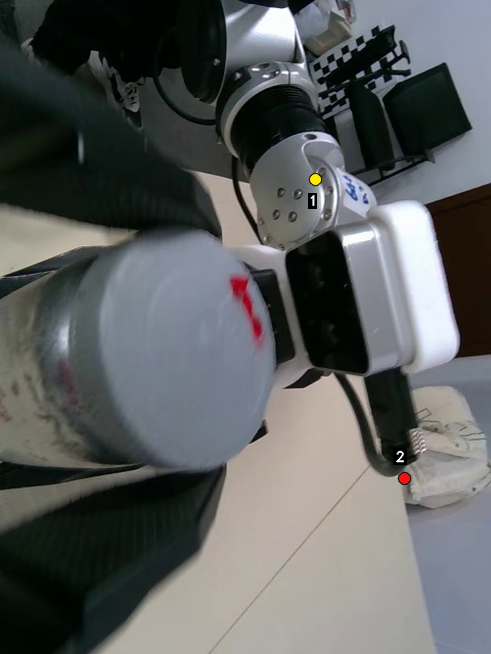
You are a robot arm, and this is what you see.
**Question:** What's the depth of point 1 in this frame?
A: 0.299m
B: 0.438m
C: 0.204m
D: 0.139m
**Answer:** C: 0.204m

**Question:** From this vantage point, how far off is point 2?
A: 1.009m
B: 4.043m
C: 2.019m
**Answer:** A: 1.009m

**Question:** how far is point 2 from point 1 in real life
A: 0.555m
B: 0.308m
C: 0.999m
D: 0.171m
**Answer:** C: 0.999m

